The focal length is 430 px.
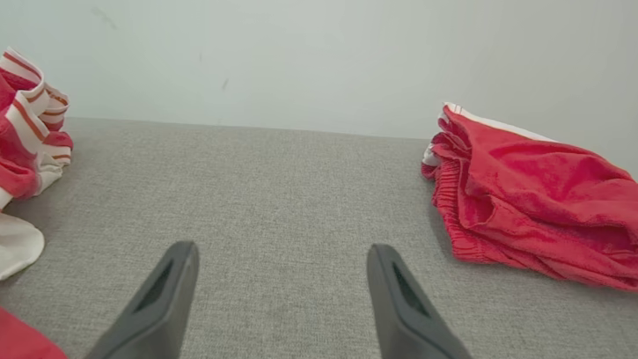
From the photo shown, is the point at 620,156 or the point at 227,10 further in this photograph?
the point at 620,156

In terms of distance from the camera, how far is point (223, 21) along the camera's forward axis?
1.845ft

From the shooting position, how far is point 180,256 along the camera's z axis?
96mm

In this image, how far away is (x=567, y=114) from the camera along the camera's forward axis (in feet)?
2.090

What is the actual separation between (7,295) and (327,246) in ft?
0.571

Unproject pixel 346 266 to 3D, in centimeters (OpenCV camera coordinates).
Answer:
(1.5, 5.0, 25.0)

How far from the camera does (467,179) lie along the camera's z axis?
0.864 ft

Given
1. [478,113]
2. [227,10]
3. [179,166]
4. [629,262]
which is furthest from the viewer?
[478,113]

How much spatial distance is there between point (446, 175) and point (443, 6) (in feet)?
1.146

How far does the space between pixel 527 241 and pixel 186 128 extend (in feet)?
1.031

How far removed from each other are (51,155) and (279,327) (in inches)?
7.88

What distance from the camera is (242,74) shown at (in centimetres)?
59.6

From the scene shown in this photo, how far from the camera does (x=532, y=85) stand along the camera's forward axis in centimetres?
61.4

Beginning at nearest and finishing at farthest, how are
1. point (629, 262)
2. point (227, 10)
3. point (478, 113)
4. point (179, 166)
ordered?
point (629, 262) < point (179, 166) < point (227, 10) < point (478, 113)

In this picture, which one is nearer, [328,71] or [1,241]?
[1,241]

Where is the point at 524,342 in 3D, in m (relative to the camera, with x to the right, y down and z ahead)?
(0.102, 0.082, 0.220)

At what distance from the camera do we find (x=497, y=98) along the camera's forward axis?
622 millimetres

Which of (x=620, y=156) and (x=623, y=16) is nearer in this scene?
(x=623, y=16)

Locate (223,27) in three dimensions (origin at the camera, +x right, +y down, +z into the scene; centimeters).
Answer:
(-12.6, -19.8, 56.6)

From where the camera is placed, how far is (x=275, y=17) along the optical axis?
0.562 meters

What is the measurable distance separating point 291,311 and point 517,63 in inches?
20.45

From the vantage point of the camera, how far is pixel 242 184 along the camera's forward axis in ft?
1.037

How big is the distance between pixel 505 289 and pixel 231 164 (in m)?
0.214
